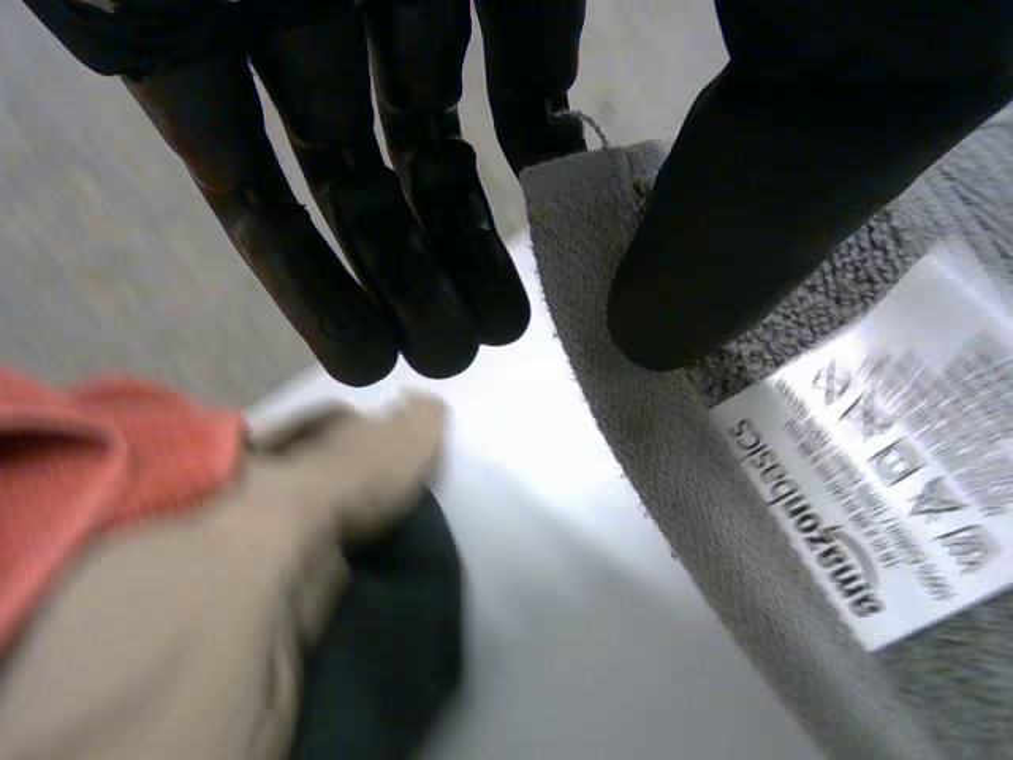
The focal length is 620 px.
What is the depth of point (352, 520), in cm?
23.0
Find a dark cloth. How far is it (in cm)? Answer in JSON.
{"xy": [385, 664], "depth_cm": 19.1}
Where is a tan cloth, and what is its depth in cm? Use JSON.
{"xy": [163, 648], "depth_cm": 17.3}
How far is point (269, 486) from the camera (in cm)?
24.0
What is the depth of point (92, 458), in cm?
22.4
